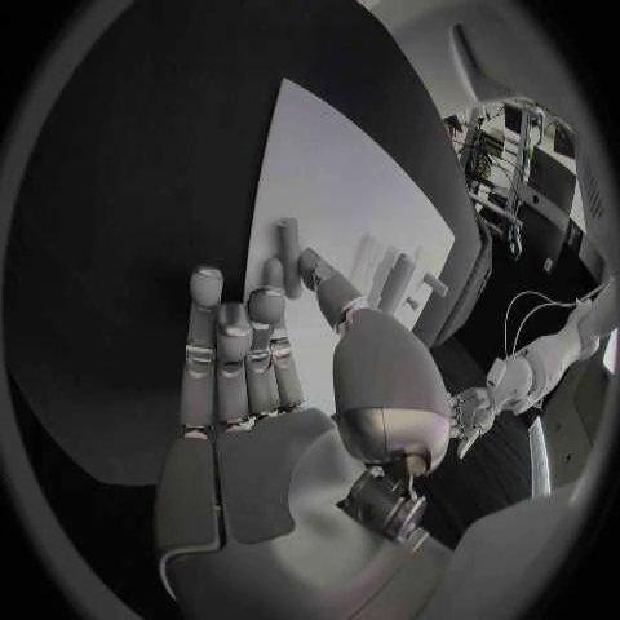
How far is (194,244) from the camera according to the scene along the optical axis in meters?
0.103

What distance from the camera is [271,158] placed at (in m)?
0.096

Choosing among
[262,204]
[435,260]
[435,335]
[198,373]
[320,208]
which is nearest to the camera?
[198,373]

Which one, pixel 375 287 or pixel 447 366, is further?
pixel 447 366

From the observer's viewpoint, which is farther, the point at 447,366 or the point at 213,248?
the point at 447,366

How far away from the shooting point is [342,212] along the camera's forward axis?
5.61 inches

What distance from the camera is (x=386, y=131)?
0.117m

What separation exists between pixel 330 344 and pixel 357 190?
154mm

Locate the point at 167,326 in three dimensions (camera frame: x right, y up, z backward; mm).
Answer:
(-114, -11, -118)

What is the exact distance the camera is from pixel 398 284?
0.184m

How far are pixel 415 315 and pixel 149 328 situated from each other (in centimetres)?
43.6

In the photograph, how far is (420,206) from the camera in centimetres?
18.4

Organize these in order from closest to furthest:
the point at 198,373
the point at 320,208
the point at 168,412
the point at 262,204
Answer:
the point at 198,373, the point at 262,204, the point at 320,208, the point at 168,412

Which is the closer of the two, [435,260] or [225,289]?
[225,289]

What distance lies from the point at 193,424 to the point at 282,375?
59 mm

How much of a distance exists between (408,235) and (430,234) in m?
0.070

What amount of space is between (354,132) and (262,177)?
0.080m

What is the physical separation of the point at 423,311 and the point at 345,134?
1.250 ft

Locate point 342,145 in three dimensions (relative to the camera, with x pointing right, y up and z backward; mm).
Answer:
(29, 102, -111)

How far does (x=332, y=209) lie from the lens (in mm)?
137

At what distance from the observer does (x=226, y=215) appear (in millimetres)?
105

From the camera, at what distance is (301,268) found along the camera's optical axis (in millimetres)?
132

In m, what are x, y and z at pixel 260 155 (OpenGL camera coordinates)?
(-0.030, 0.081, -0.095)
